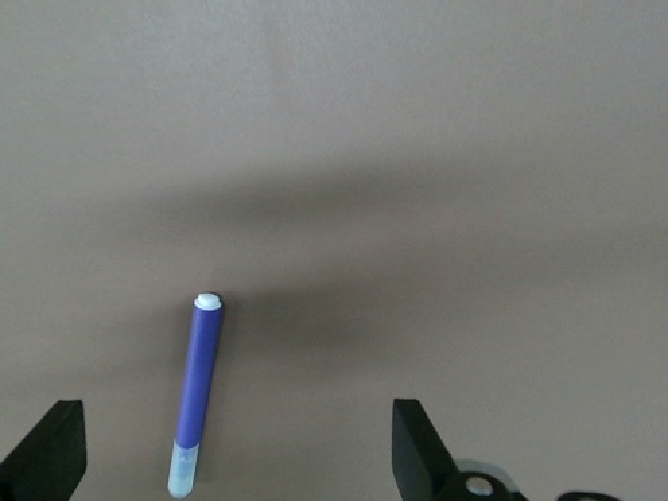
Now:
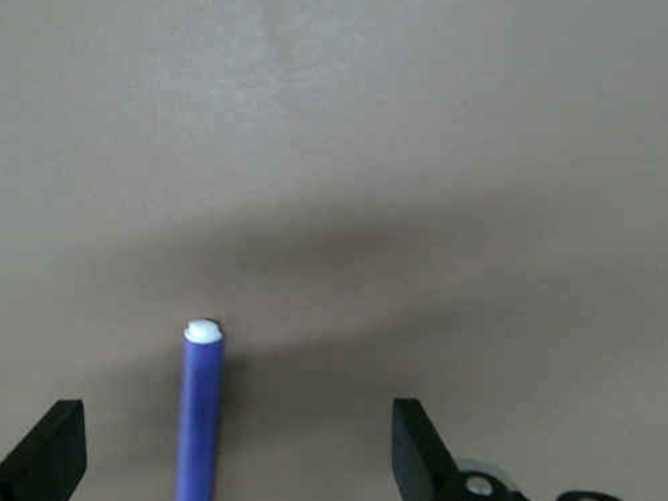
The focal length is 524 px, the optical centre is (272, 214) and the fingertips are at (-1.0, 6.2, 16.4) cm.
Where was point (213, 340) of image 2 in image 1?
[216, 307]
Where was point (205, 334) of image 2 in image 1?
[209, 303]
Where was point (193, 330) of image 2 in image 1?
[199, 300]
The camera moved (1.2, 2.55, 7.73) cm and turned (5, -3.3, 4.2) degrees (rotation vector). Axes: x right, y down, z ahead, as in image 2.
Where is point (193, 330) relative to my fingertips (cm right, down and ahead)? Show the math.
In image 1: (199, 300)
Lens distortion: small
With the camera's turn undone = (199, 300) rotated by (-5, 3.3, -4.2) degrees = (237, 351)
Disparity in x = 237 - 193 = 44 px
Pixels from centre = 237 - 272 = -35 px
Depth = (focal length * move right - pixels from centre * move ahead) / disparity = (524 * 1.2 - (-35) * 7.73) / 44 = (628.8 - (-270.55)) / 44 = 899.35 / 44 = 20.4 cm
Right of the camera = (x - centre x) * depth / focal length = (193 - 272) * 20.4 / 524 = -3.1 cm
Down from the camera = (y - centre y) * depth / focal length = (330 - 214) * 20.4 / 524 = 4.5 cm
From the fingertips = (right, down, depth) - fingertips = (-3.1, 4.5, 20.4) - (-1.0, 6.2, 16.4) = (-2.1, -1.7, 4.0) cm
Between the fingers? no
